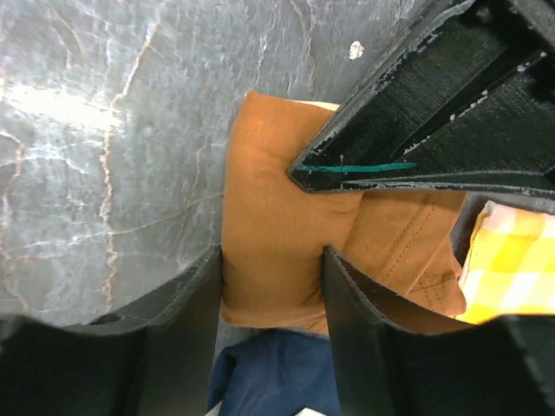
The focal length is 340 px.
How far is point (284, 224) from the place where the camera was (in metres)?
0.128

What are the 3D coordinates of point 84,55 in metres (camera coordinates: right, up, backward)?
(-0.067, 0.054, -0.118)

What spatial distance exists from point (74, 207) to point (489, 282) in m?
0.225

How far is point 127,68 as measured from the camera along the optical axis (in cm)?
12.3

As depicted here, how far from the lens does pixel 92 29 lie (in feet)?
0.380

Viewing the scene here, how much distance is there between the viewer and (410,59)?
88 mm

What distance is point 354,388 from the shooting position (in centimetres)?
8.7

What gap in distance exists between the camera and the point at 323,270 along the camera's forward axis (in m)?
0.136

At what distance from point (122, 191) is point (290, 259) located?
73 mm

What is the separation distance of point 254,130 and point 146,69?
0.152 feet

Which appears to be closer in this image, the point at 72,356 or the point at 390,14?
the point at 72,356

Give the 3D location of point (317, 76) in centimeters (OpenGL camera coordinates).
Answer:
(1.8, 5.5, -14.2)

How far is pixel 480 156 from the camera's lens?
0.098 meters

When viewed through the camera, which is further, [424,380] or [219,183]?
[219,183]

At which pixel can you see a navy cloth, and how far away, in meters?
(277,373), 0.180 meters

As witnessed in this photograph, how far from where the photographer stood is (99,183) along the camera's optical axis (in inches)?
5.24

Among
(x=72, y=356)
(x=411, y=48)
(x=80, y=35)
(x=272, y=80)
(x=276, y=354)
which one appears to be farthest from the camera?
(x=276, y=354)

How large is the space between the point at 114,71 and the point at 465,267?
19.7 centimetres
